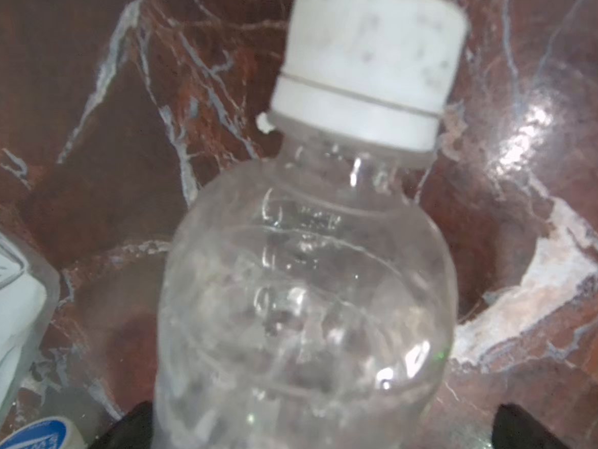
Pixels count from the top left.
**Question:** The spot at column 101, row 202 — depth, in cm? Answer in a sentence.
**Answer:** That's 12.2 centimetres.

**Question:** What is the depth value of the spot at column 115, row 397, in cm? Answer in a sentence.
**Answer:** I'd estimate 15.5 centimetres.

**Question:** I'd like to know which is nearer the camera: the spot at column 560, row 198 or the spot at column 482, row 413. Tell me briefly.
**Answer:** the spot at column 560, row 198

